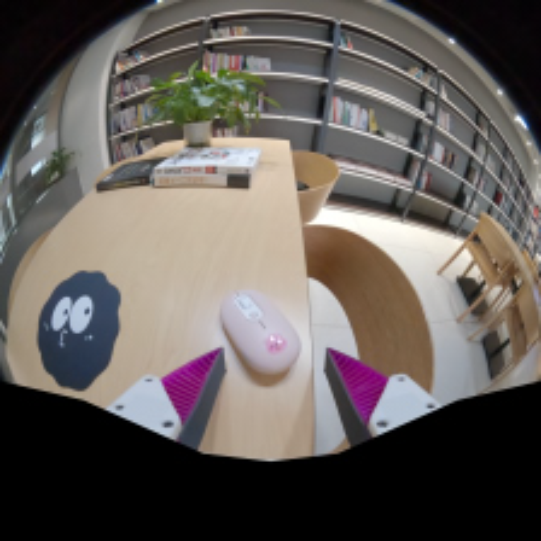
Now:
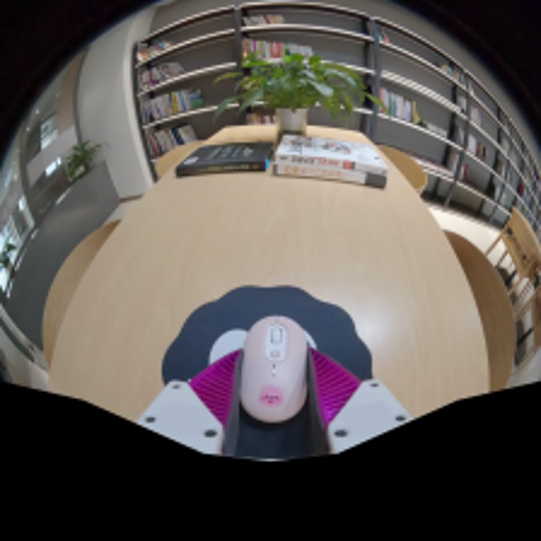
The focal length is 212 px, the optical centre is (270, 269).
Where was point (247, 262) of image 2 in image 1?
[92, 254]
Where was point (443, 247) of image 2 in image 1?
[286, 240]
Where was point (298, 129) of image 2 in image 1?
[200, 142]
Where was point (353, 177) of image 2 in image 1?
[215, 180]
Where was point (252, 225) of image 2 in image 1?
[109, 229]
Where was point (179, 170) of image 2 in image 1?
[99, 185]
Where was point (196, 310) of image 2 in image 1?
[60, 284]
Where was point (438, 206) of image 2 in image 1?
[396, 218]
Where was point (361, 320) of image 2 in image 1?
[130, 299]
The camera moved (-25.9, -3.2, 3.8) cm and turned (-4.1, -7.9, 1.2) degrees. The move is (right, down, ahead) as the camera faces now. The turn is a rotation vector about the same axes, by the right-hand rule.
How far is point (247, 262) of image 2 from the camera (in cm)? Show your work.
In image 1: (92, 254)
Lens distortion: too large to triangulate
Depth ≈ 28.7 cm
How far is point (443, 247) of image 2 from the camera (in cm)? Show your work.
In image 1: (286, 240)
Lens distortion: too large to triangulate
Depth ≈ 30.0 cm
